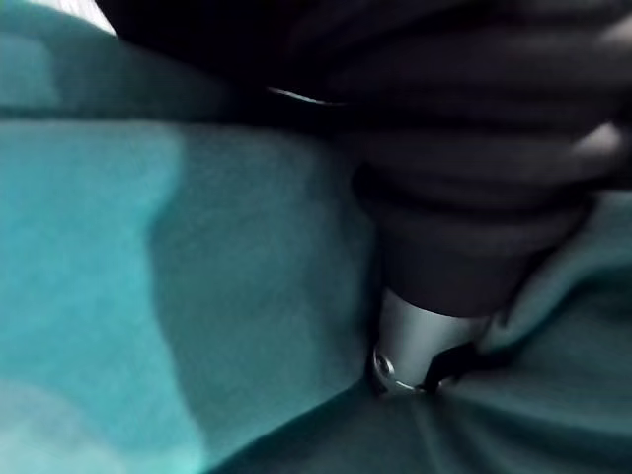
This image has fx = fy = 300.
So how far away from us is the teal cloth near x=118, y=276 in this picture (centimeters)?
~6.3 centimeters
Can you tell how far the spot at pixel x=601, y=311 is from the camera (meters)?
~0.064 meters
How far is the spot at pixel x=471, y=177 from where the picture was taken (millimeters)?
~55 millimeters
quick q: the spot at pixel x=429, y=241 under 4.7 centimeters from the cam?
no
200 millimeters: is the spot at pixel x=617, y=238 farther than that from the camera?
no
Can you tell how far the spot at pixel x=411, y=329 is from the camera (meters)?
~0.075 meters
